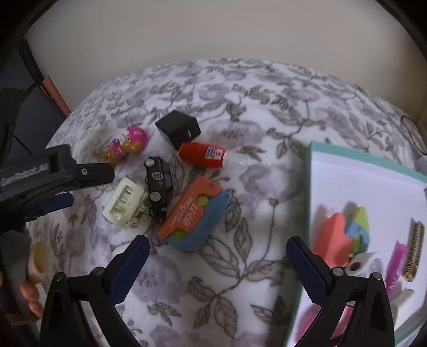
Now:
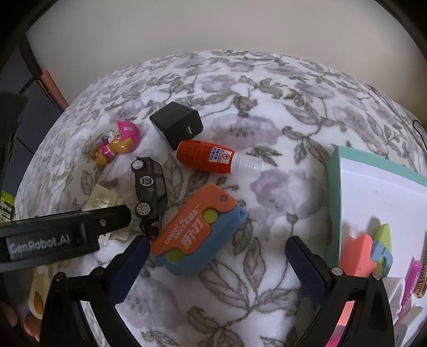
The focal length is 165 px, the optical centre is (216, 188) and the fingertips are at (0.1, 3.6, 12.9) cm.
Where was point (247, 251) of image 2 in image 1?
[236, 228]
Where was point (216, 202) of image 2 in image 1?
[206, 189]
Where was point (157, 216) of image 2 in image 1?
[165, 203]
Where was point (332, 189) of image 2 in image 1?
[307, 178]
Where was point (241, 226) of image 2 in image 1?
[231, 208]
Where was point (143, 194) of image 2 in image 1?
[155, 186]
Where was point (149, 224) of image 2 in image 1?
[158, 210]
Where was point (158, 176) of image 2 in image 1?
[166, 172]
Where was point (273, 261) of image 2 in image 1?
[258, 237]
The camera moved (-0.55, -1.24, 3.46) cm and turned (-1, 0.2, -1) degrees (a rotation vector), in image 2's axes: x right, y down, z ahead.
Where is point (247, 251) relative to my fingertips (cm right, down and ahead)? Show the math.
Same point in image 1: (236, 228)
Lens distortion: too large to triangulate
Depth by eye ≈ 11.7 cm
Right of the camera ≈ 2.3 cm
Down from the camera ≈ 4.8 cm
From the fingertips = (right, down, depth) - fingertips = (2.3, 4.8, 11.7) - (0.1, 3.6, 12.9) = (2.2, 1.2, -1.2) cm
Between the fingers? maybe
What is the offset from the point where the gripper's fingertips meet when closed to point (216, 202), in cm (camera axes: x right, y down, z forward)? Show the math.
Same point in image 1: (206, 189)
Lens distortion: small
Without the rotation = (206, 189) rotated by (1, -0.2, 1) degrees = (205, 186)
Disparity in y = 186 - 202 = -16 px
Pixels from centre = 186 - 188 = -2 px
Depth = (focal length * move down - pixels from centre * move ahead) / disparity = (165 * (-1.24) - (-2) * 3.46) / (-16) = (-204.6 - (-6.92)) / (-16) = -197.68 / (-16) = 12.4 cm
Right of the camera = (x - centre x) * depth / focal length = (216 - 216) * 12.4 / 165 = 0.0 cm
Down from the camera = (y - centre y) * depth / focal length = (202 - 188) * 12.4 / 165 = 1.1 cm
From the fingertips = (right, down, depth) - fingertips = (0.0, 1.1, 12.4) - (0.1, 3.6, 12.9) = (-0.1, -2.5, -0.5) cm
Between the fingers? no
